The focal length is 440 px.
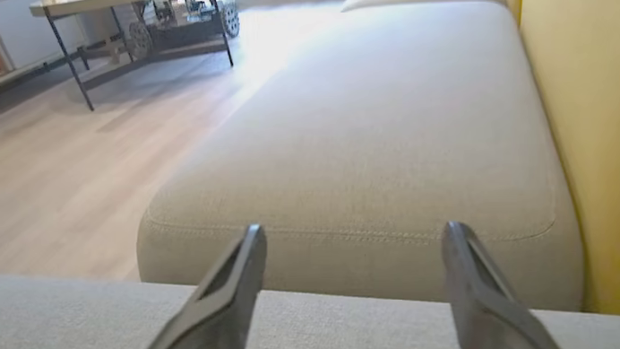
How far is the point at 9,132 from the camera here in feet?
6.767

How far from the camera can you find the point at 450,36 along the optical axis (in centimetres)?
99.1

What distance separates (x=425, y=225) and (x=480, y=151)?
147 millimetres

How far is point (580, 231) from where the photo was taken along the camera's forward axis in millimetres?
472

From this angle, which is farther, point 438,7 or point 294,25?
point 294,25

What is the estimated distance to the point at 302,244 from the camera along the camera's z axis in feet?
1.680

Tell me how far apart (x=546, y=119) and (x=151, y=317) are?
63.0 cm

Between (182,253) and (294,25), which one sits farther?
(294,25)

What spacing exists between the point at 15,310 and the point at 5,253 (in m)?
0.979

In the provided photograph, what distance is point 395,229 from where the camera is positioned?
48.2 cm

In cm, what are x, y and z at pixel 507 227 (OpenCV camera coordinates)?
(21.0, 5.6, 45.3)

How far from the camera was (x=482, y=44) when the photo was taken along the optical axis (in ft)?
3.022

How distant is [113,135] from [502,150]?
65.04 inches

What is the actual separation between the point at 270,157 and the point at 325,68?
14.70 inches

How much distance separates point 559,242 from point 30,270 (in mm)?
1194

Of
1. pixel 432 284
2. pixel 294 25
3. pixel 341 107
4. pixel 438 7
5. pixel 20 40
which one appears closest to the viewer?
pixel 432 284

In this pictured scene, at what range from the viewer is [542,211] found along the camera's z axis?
46.0 centimetres

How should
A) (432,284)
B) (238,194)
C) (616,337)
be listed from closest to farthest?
(616,337) → (432,284) → (238,194)

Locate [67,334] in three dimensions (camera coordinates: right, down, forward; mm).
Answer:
(-199, 132, 371)

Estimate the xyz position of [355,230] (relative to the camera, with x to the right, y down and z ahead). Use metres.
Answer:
(0.051, 0.063, 0.495)

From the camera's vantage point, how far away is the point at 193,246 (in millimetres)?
562

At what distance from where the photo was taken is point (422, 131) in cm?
61.0

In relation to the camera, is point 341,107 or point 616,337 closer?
point 616,337
